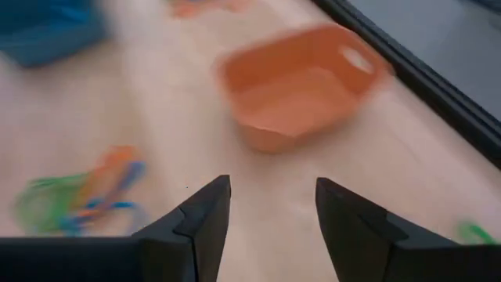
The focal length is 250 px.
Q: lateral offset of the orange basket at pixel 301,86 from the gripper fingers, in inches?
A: Right: 1.9 in
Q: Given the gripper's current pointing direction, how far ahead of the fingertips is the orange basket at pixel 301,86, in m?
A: 0.210 m
